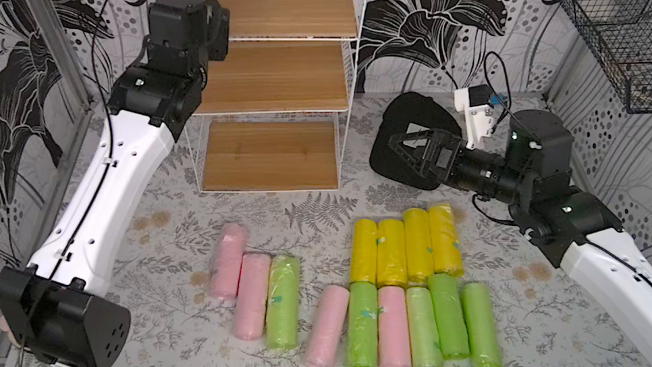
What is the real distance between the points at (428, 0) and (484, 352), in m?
0.707
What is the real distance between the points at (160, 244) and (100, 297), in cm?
53.1
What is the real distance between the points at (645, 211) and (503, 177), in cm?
53.9
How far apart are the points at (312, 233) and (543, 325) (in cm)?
44.4
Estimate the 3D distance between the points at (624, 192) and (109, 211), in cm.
102.0
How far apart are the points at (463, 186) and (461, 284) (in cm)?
32.3
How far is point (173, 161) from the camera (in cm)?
110.9
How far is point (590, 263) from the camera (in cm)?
50.7
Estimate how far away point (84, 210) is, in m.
0.466
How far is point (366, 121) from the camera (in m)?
1.192
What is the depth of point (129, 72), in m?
0.538
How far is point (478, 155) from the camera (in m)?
0.654
